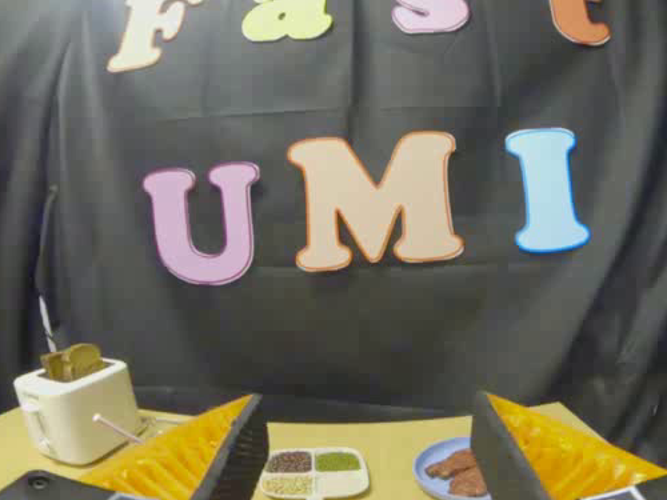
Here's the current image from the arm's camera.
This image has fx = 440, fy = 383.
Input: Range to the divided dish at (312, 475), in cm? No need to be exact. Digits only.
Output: 56
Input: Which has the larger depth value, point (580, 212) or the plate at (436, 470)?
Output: point (580, 212)
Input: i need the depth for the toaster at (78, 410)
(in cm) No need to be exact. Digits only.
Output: 54
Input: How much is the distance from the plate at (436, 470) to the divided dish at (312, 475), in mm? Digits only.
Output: 178
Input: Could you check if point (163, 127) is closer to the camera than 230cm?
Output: yes
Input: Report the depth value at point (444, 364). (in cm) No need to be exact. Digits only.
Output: 87
